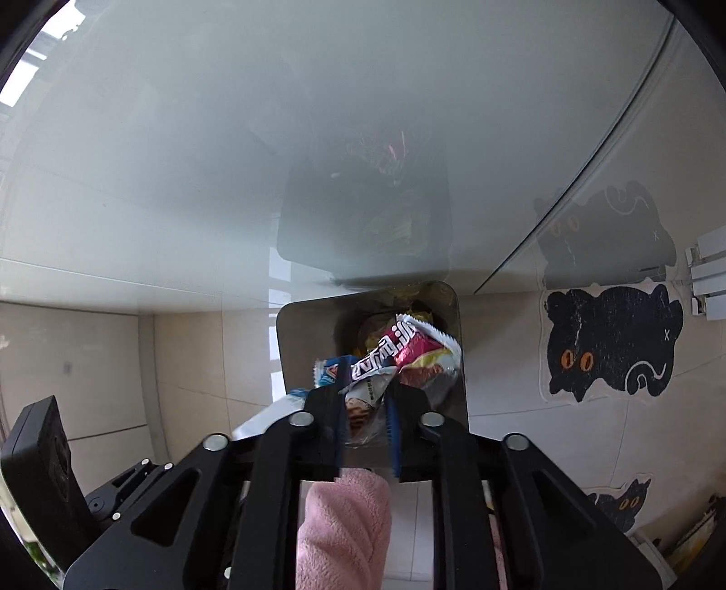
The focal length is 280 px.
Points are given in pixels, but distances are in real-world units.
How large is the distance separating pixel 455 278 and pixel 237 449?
321 mm

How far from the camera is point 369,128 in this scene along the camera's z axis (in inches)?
2.70

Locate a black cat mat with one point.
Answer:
[608,344]

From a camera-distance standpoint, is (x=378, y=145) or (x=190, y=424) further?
(x=190, y=424)

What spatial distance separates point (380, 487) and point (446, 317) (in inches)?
16.95

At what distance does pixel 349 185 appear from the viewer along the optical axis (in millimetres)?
104

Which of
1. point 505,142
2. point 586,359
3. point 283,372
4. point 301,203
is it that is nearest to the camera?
point 505,142

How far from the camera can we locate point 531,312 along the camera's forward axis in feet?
1.84

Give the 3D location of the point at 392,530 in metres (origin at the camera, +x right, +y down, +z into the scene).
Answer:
(0.087, 0.667, 0.597)

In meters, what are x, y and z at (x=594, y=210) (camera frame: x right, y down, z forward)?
(0.131, -0.050, 0.111)

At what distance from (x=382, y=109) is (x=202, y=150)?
0.06m

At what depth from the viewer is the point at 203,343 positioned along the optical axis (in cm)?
82.1

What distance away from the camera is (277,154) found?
3.08 inches

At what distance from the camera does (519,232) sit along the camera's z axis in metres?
0.16

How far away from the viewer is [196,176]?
0.08 meters

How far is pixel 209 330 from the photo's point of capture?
0.81m

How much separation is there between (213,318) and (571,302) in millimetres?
1020

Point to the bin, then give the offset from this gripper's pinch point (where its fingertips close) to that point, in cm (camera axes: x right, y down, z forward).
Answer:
(299, 344), offset (-7.6, 1.8, 19.4)

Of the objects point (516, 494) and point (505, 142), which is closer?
point (516, 494)
